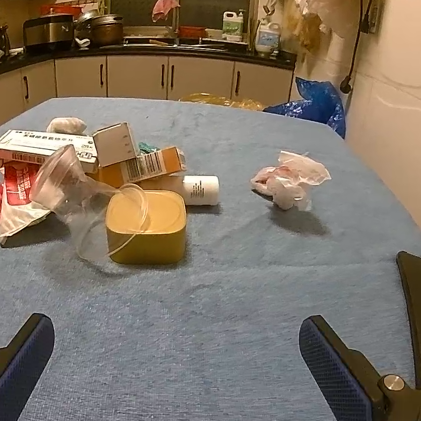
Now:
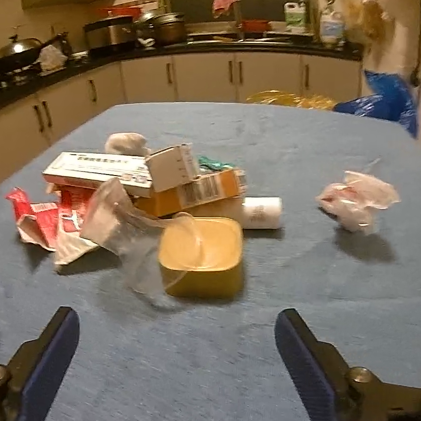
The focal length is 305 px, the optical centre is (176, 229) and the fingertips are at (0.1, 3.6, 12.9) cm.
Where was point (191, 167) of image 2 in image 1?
[135, 143]
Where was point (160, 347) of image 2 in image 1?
[112, 310]
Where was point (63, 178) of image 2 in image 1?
[10, 152]
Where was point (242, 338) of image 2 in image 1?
[192, 298]
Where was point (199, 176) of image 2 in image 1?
[141, 154]
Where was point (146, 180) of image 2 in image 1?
[90, 156]
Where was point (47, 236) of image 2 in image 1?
out of view
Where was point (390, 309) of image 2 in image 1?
[328, 274]
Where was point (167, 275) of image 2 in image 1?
[114, 243]
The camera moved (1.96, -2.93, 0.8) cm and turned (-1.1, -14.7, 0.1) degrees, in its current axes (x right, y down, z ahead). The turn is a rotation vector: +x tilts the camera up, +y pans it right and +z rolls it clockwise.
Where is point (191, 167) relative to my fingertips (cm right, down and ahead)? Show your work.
Match in image 1: (135, 143)
Lens distortion: too large to triangulate
Depth by eye ≈ 25.9 cm
Right of the camera = (x − centre x) × depth ÷ focal length = (191 − 176) × 25.9 ÷ 305 = 1.3 cm
Down from the camera = (y − centre y) × depth ÷ focal length = (167 − 229) × 25.9 ÷ 305 = -5.3 cm
Offset = (right, down, depth) − fingertips = (1.3, -5.3, 25.9) − (0.1, 3.6, 12.9) = (1.2, -8.9, 13.0) cm
Would closing now pinch that exact spot? no
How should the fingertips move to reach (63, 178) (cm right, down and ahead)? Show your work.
Match in image 1: (10, 152)
Lens distortion: too large to triangulate
Depth by eye ≈ 28.1 cm
Right of the camera ≈ -11.1 cm
Down from the camera ≈ -4.9 cm
Offset = (right, down, depth) − fingertips = (-11.1, -4.9, 28.1) − (0.1, 3.6, 12.9) = (-11.2, -8.5, 15.2) cm
Would closing now pinch that exact spot? no
